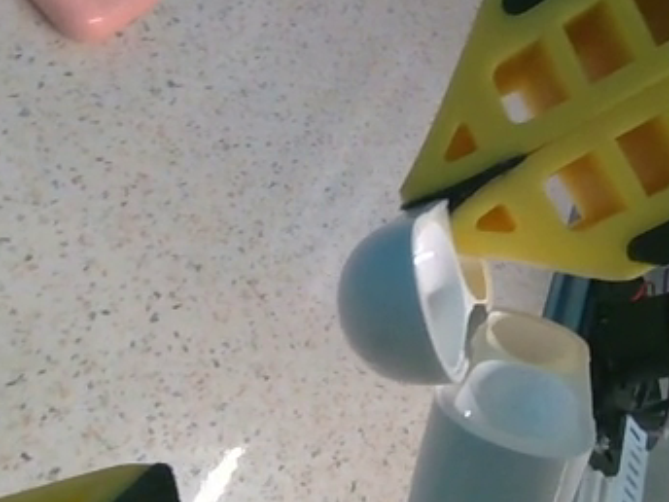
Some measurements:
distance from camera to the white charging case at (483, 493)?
Roughly 3.6 inches from the viewpoint.
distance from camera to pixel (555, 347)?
Roughly 4.8 inches from the viewpoint.
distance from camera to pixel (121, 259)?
Roughly 12.7 inches from the viewpoint.
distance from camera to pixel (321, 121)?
Roughly 16.7 inches from the viewpoint.
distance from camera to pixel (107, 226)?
Roughly 12.6 inches from the viewpoint.
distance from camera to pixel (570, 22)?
Roughly 4.4 inches from the viewpoint.
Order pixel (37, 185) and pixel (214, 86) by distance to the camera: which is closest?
Pixel (37, 185) sits closer.
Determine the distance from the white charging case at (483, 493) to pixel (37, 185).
Around 10.1 inches.
